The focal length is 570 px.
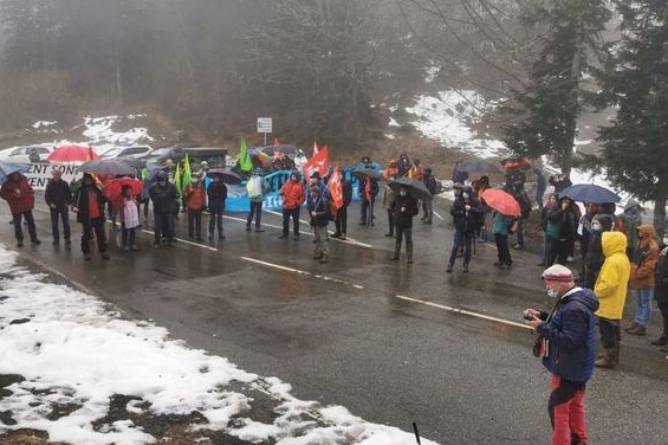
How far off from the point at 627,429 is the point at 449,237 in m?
11.2

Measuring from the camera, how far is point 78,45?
58.4 meters

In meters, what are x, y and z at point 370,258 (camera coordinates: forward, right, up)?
(13.63, 0.88, -0.86)

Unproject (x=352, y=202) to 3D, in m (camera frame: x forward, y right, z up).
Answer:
(23.32, 0.77, 0.80)

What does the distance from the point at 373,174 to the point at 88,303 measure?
10.2m

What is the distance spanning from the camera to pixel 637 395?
256 inches

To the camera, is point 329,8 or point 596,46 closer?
point 596,46

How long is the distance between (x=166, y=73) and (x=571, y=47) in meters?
43.5

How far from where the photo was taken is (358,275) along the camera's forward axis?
39.3 feet

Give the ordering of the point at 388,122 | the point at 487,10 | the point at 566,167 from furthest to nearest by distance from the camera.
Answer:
the point at 388,122 > the point at 487,10 > the point at 566,167

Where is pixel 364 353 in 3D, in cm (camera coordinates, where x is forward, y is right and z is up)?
(752, 41, -173)

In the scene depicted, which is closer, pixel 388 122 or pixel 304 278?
pixel 304 278

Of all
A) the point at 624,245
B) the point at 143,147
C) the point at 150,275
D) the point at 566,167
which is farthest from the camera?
the point at 143,147

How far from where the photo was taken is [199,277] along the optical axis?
37.8ft

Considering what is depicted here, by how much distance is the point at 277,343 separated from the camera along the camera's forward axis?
7.81 metres

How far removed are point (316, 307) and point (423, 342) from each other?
228 centimetres

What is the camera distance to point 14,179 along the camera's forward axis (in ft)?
44.6

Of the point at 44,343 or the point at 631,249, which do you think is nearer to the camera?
the point at 44,343

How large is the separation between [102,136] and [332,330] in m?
46.0

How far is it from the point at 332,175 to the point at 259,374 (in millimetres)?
8473

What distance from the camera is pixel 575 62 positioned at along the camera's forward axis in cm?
2025

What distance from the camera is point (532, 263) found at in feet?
45.9

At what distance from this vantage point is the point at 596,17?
20.0 metres
